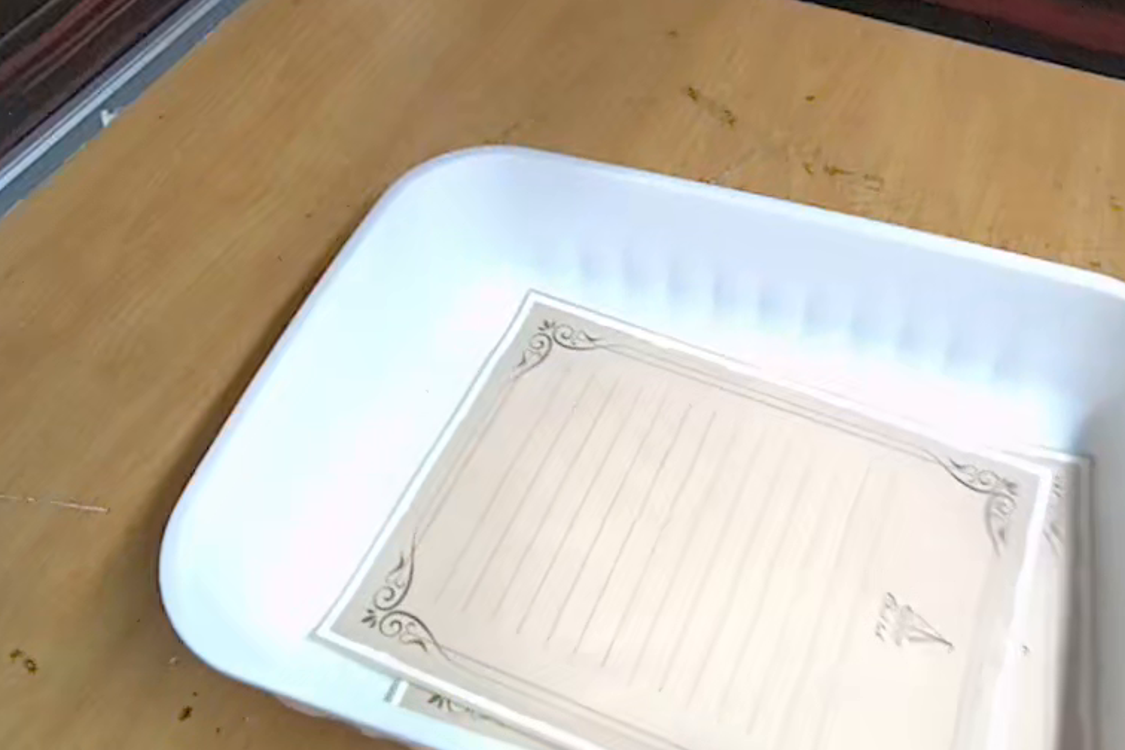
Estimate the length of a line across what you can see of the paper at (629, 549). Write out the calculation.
Real size ≈ 24.1 cm
Edge pixels: (419, 479), (1000, 674)
Apparent size = √((1000 - 419)² + (674 - 479)²) = 613 px
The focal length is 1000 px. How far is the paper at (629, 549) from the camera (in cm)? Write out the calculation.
Distance = focal length × real size / apparent size = 1000 × 24.1 / 613 = 39.3 cm
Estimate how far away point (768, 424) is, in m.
0.441
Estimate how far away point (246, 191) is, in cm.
53.1
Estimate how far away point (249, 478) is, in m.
0.353
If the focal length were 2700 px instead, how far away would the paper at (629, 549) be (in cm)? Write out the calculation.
Distance = focal length × real size / apparent size = 2700 × 24.1 / 613 = 106.2 cm
